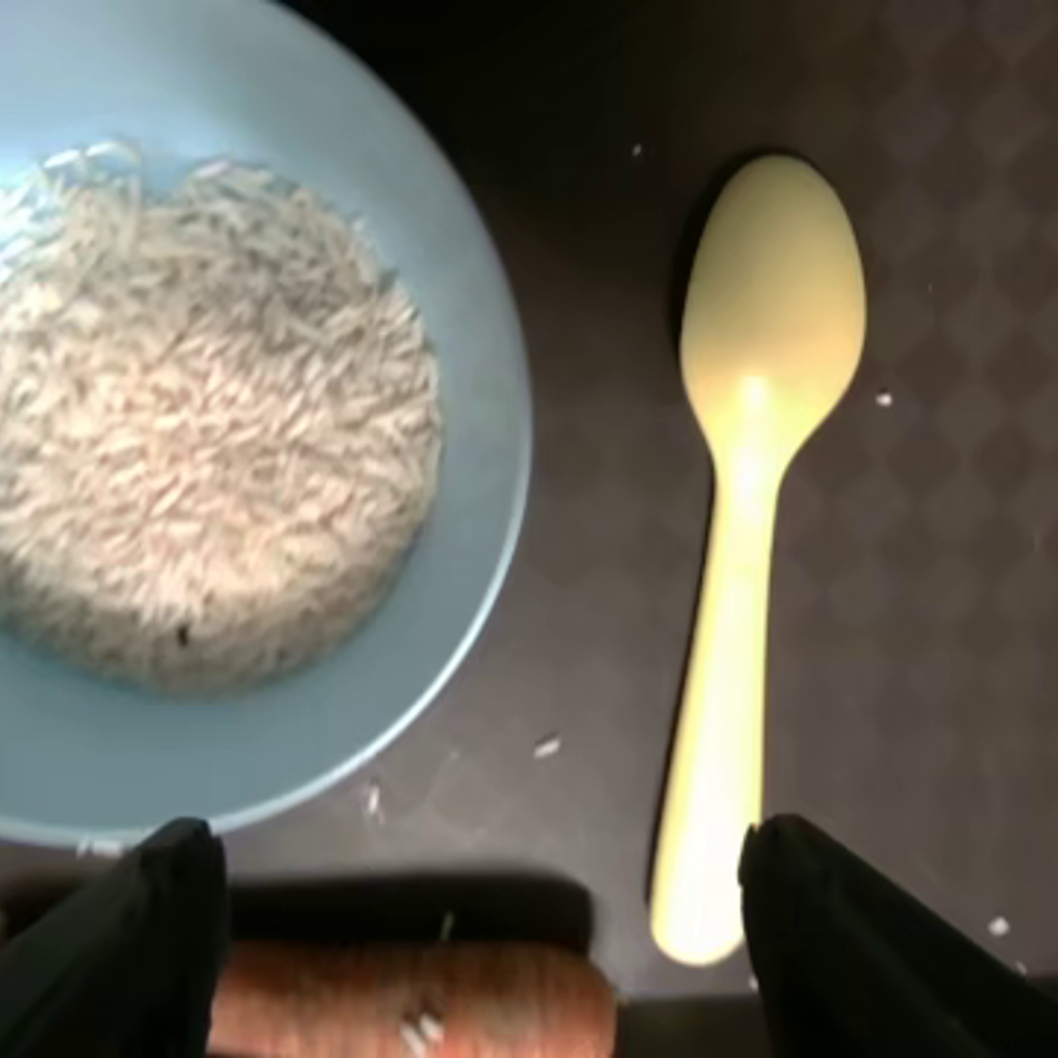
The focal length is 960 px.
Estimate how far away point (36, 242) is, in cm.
15.7
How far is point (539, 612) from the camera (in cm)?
18.6
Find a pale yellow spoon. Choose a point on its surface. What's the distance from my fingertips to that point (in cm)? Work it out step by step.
Where the fingertips would meet: at (466, 868), depth ≈ 9.5 cm
Pale yellow spoon: at (774, 295), depth ≈ 16.7 cm
Forward = object depth - fingertip depth = 16.7 - 9.5 = 7.2 cm
Right of the fingertips ≈ 5.3 cm
Down from the fingertips ≈ -7.5 cm
Distance = sqrt(forward^2 + right^2 + down^2) = sqrt(7.2^2 + 5.3^2 + (-7.5)^2) = 11.7 cm
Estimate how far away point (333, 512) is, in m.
0.162
